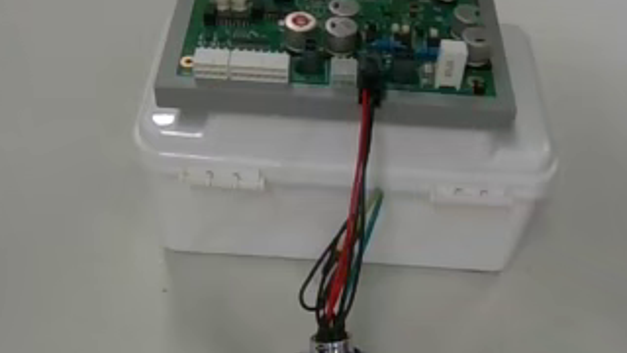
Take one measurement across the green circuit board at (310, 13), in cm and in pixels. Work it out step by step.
True span ~ 17.2 cm
Endpoints: (193, 5), (484, 26)
Span in the image = sqrt((484 - 193)**2 + (26 - 5)**2) = 292 px
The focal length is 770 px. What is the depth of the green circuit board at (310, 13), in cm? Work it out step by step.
Depth = focal length * true span / span in the image = 770 * 17.2 / 292 = 45.4 cm
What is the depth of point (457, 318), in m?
0.51
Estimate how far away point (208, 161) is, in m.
0.44
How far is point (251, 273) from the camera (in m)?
0.51
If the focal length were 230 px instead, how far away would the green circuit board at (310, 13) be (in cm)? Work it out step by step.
Depth = focal length * true span / span in the image = 230 * 17.2 / 292 = 13.5 cm
